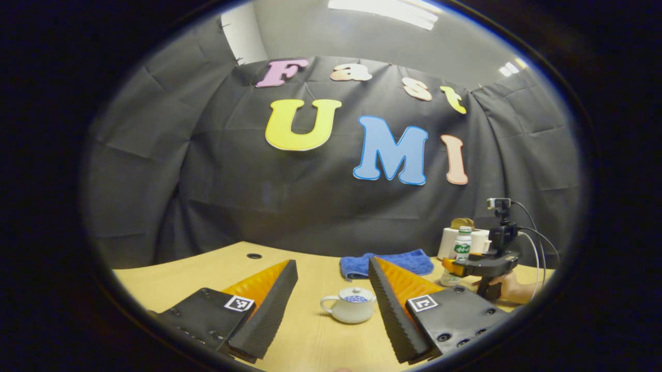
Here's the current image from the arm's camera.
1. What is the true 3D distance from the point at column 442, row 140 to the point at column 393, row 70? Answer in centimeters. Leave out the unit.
61.5
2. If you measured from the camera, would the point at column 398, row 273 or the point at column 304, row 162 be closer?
point at column 398, row 273
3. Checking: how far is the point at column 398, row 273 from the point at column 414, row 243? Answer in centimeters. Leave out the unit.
77.1
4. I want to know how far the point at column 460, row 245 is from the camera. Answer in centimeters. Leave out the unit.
32.2
